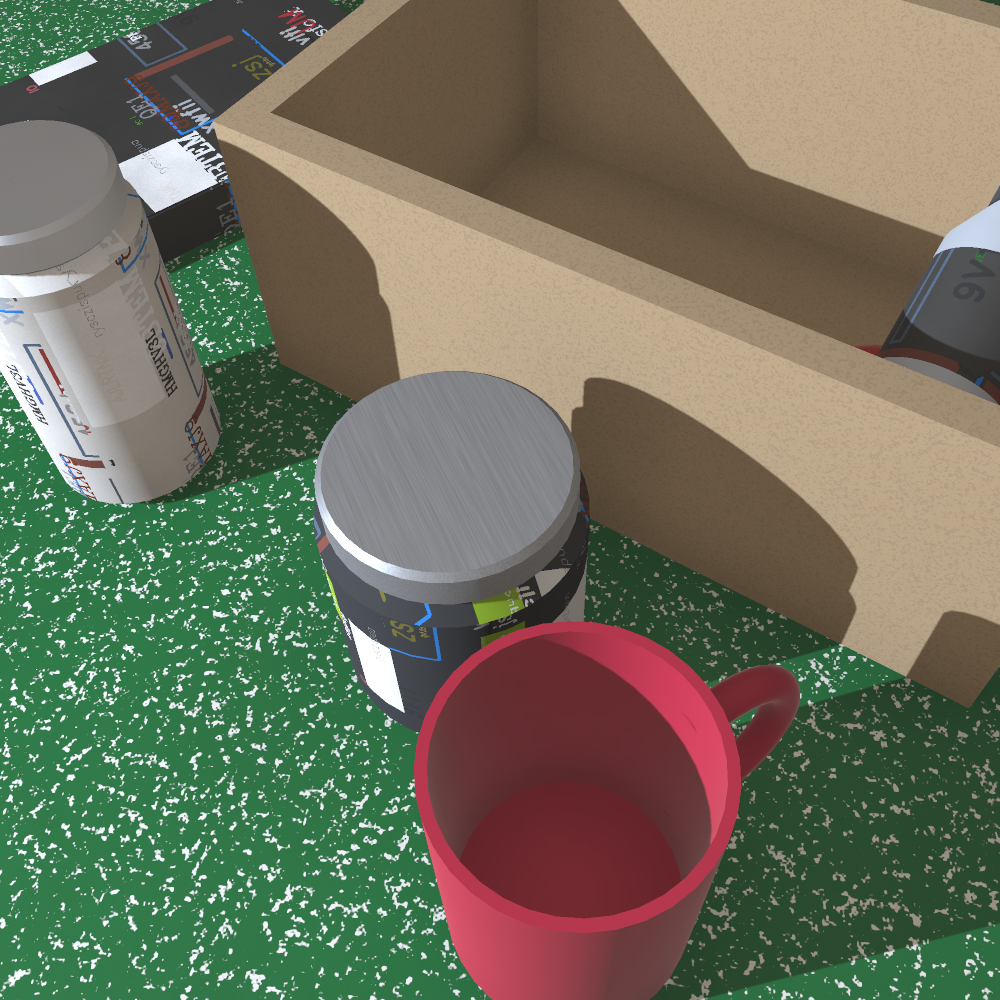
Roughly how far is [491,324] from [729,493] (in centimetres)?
9.6

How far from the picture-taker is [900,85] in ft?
1.403

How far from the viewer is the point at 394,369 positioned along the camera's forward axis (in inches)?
16.62

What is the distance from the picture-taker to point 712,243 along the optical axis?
0.503m

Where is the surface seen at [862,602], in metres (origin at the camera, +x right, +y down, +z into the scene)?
(0.119, 0.034, 0.361)

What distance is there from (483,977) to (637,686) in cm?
9.4

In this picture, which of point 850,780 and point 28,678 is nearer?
point 850,780

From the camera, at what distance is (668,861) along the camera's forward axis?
0.338 meters

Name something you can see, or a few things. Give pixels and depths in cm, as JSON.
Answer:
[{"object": "mug", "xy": [585, 804], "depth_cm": 35.0}]

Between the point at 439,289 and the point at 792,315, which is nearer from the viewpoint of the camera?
the point at 439,289

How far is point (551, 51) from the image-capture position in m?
0.511

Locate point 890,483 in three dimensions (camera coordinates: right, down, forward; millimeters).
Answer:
(111, -5, 314)

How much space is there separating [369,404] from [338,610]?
64 millimetres

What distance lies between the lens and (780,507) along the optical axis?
1.147 feet

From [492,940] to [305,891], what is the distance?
0.100m

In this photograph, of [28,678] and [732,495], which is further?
[28,678]

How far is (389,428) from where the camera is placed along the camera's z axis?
12.48 inches

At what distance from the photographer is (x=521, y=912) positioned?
23.5cm
